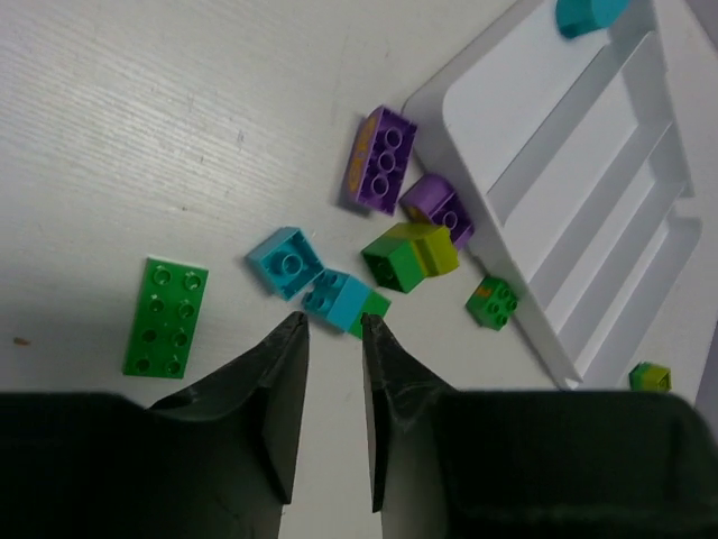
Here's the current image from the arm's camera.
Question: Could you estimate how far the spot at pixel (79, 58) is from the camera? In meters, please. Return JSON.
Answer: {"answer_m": 0.206}

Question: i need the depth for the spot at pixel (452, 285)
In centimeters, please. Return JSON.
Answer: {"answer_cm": 35.9}

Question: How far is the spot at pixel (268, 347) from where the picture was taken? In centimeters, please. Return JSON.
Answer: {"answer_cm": 10.9}

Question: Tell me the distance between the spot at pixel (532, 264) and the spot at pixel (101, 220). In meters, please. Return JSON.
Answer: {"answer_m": 0.347}

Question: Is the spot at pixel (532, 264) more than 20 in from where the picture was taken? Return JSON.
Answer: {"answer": false}

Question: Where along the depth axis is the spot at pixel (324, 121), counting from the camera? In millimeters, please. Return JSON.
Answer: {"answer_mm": 278}

